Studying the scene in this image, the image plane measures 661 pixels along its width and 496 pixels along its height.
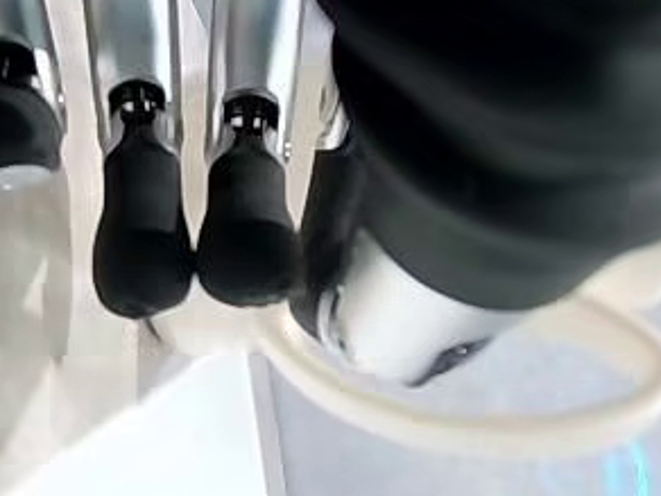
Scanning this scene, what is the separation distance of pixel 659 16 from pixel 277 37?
0.083 m

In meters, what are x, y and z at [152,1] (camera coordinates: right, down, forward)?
(-0.031, -0.043, 0.120)

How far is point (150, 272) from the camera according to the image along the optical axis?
0.385ft

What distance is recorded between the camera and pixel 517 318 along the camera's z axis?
9.3 centimetres

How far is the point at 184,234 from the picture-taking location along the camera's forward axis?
0.418 feet

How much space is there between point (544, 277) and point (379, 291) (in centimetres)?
2.4

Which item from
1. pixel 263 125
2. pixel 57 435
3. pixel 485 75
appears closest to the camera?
pixel 485 75

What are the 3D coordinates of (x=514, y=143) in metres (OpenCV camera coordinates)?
(0.016, -0.009, 0.064)

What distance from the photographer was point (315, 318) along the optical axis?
0.398ft

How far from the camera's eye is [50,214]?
0.142 m

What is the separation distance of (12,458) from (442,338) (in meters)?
0.059

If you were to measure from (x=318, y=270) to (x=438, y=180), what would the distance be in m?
0.055

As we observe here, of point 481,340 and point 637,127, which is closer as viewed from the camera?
point 637,127

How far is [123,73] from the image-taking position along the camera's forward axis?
131 millimetres

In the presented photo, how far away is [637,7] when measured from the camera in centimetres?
5.2

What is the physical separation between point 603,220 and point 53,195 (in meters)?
0.112

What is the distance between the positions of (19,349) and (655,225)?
76mm

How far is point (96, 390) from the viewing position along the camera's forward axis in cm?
12.0

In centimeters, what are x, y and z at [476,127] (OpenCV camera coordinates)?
(1.3, -1.1, 6.5)

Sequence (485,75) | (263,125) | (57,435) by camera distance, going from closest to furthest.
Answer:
1. (485,75)
2. (57,435)
3. (263,125)

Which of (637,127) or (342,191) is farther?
(342,191)

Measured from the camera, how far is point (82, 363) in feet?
0.379
